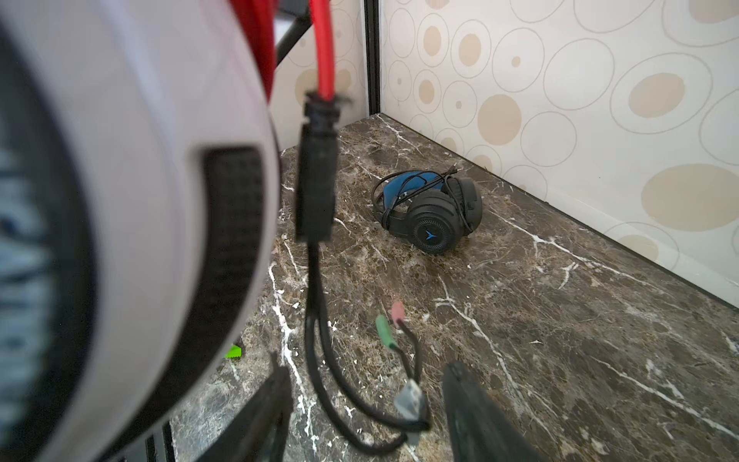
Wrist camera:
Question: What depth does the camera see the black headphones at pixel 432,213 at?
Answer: Roughly 0.408 m from the viewpoint.

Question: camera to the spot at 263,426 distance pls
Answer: Its depth is about 0.069 m.

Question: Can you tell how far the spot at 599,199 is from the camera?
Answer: About 0.495 m from the camera.

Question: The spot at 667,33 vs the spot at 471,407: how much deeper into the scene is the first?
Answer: The spot at 667,33 is farther by 0.278 m.

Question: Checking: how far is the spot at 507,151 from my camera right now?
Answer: Estimated at 0.604 m.

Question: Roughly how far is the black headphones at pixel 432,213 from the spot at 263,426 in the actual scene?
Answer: Roughly 0.369 m.

